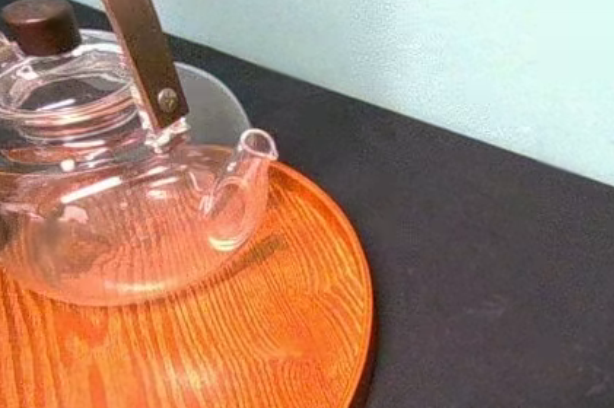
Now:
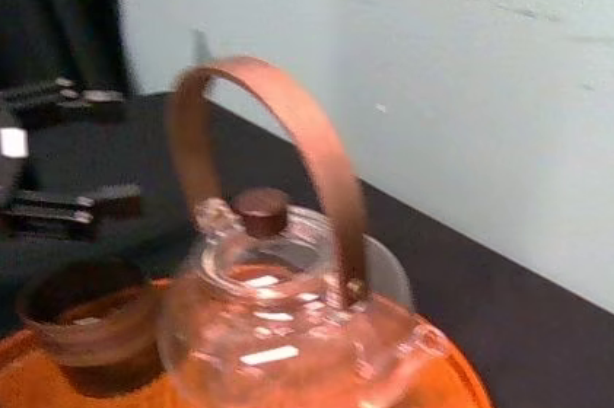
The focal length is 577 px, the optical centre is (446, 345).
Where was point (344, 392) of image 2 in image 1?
[187, 231]
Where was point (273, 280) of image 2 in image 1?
[70, 102]
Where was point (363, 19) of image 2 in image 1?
out of view
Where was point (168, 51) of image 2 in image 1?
out of view
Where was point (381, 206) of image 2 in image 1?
[228, 66]
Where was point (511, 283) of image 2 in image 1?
[375, 127]
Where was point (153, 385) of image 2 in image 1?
out of view
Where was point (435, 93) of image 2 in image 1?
out of view
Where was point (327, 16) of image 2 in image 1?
out of view
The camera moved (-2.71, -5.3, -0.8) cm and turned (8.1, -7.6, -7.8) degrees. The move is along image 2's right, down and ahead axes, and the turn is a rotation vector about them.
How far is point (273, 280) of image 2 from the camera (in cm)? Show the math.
Match in image 1: (70, 102)
Lens distortion: small
With the camera's turn undone = (70, 102) rotated by (-8.1, 7.6, 7.8) degrees = (212, 168)
Shift in y = 168 − 280 = -112 px
Pixels from centre = 168 − 345 = -177 px
Depth = (focal length × move down − pixels from centre × move ahead) ÷ shift = (577 × (-5.3) − (-177) × (-0.8)) ÷ (-112) = (-3058.1 − 141.6) ÷ (-112) = -3199.7 ÷ (-112) = 28.6 cm
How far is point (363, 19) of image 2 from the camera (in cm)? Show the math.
Match in image 1: out of view, so can't triangulate
Estimated depth ≈ 46.9 cm
